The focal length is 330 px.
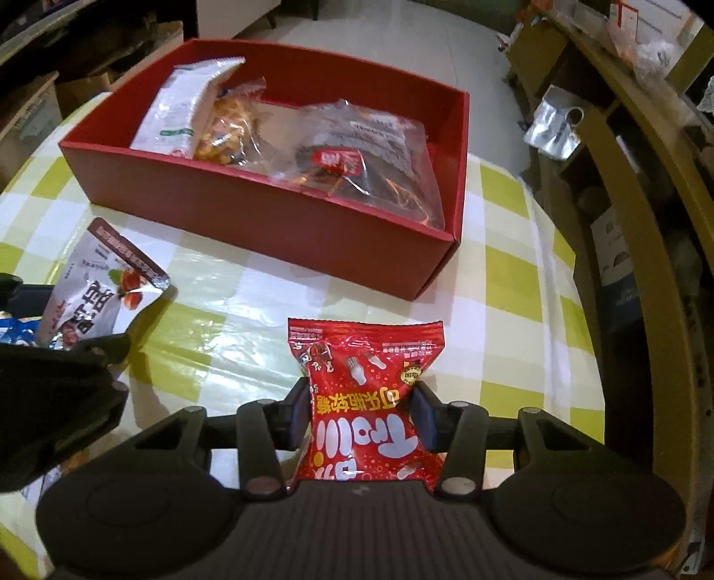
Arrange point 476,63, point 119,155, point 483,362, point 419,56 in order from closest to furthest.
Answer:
point 119,155
point 483,362
point 419,56
point 476,63

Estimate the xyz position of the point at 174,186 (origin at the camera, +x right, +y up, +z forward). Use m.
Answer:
(-0.111, 0.074, 0.166)

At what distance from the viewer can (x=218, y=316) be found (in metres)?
0.192

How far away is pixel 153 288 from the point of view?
6.91 inches

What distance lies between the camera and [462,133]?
7.91 inches

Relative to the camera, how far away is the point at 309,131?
167 mm

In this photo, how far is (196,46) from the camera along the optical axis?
0.224m

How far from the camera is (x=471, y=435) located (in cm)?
7.6

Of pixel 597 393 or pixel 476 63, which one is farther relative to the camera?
pixel 476 63

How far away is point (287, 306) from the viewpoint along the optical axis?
0.664 feet

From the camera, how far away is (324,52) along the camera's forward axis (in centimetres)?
22.9

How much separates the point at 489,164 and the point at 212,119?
272 mm

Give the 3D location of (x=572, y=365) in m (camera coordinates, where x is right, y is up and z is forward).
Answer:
(0.186, -0.049, 0.246)

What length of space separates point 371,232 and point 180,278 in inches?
5.10

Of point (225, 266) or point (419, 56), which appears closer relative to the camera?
point (225, 266)

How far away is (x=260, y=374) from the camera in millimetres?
183

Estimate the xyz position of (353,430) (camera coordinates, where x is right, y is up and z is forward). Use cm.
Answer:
(-0.3, -4.7, 12.4)

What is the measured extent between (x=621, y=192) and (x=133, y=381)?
0.587 m

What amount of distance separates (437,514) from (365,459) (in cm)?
7.7

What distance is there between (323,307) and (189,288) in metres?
0.089

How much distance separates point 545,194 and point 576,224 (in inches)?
3.38

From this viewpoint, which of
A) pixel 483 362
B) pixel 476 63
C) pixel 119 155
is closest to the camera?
pixel 119 155
